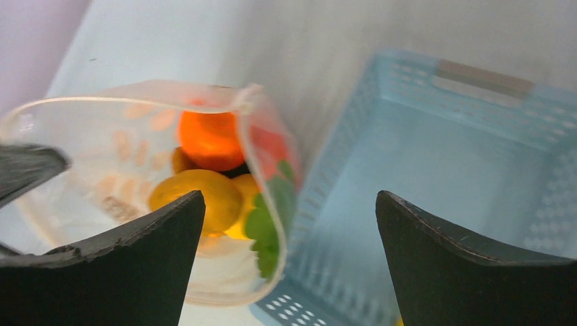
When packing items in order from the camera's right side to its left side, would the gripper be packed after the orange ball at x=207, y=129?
no
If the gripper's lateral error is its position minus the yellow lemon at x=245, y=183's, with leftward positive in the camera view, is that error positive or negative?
negative
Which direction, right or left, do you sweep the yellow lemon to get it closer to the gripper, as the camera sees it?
right
